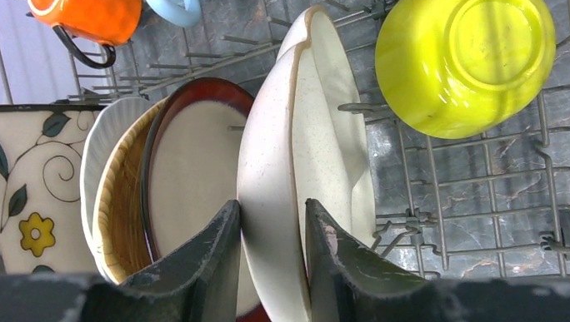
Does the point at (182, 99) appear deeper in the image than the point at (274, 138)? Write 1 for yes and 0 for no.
1
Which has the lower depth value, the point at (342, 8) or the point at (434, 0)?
the point at (434, 0)
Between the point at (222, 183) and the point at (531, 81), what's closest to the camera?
the point at (531, 81)
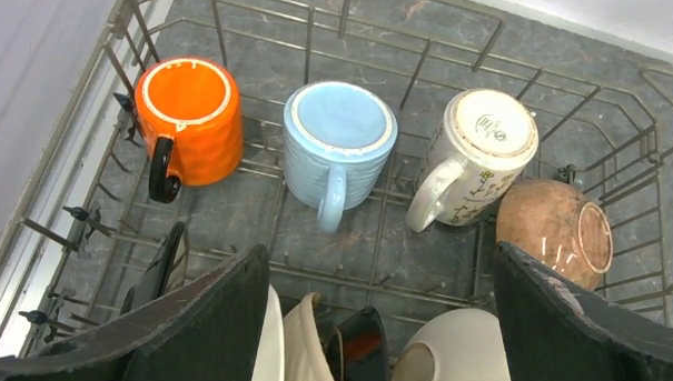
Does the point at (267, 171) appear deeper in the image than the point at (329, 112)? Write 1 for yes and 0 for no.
1
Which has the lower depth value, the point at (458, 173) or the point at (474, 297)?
the point at (458, 173)
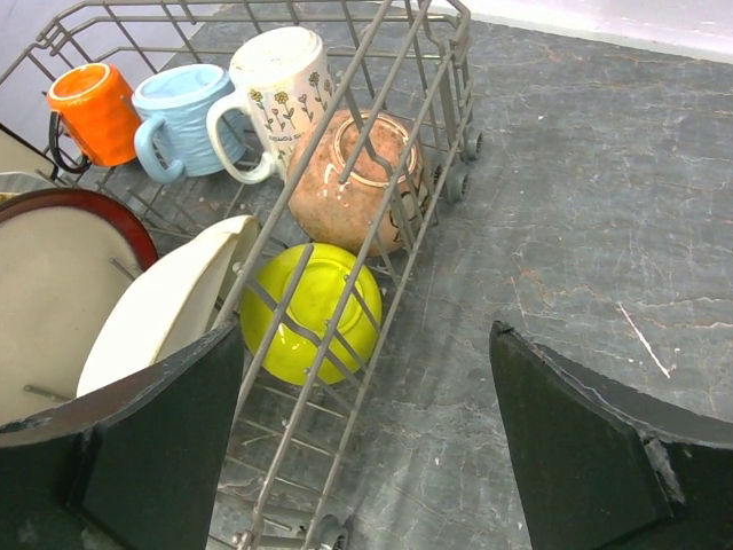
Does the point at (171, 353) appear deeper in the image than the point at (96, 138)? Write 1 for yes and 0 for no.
0
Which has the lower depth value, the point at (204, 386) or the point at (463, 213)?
the point at (204, 386)
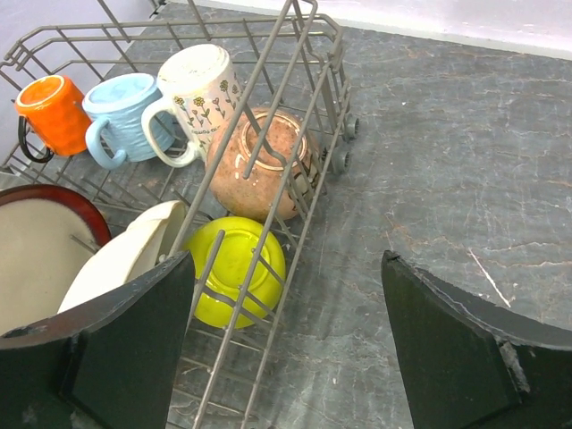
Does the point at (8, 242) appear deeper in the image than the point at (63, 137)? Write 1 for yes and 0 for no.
0
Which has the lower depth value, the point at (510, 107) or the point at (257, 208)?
the point at (257, 208)
